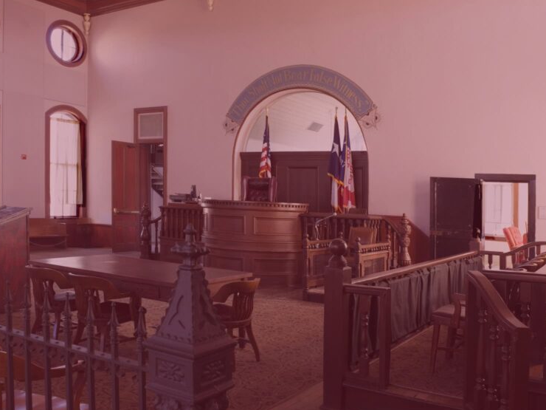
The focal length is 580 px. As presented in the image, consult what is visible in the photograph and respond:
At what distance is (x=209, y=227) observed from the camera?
899 cm

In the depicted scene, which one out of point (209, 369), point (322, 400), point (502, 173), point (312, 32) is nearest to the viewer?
point (209, 369)

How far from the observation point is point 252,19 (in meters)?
11.6

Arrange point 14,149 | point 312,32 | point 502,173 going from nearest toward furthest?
point 502,173 → point 312,32 → point 14,149

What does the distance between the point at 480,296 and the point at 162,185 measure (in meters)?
11.3

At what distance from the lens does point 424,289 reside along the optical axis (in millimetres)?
5293

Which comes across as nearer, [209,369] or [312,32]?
[209,369]

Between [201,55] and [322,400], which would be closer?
[322,400]

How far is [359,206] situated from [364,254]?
3824 mm

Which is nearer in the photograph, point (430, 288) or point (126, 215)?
point (430, 288)

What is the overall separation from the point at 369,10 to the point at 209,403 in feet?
31.4

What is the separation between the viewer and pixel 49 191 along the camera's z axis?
13.5m

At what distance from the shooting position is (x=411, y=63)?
32.0 ft

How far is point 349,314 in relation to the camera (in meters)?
3.63

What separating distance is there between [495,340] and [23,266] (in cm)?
531

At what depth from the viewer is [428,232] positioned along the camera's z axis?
9530mm

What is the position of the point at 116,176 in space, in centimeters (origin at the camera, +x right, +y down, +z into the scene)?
(-332, -59, 1266)

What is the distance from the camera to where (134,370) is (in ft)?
5.94

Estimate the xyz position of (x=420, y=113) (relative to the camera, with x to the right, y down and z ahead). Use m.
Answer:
(2.47, -1.53, 9.65)

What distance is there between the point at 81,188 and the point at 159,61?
368 cm

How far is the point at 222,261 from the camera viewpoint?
8.73 meters

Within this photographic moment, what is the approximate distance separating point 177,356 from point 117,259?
174 inches

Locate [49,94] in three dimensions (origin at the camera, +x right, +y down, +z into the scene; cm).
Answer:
(-498, -245, 1339)
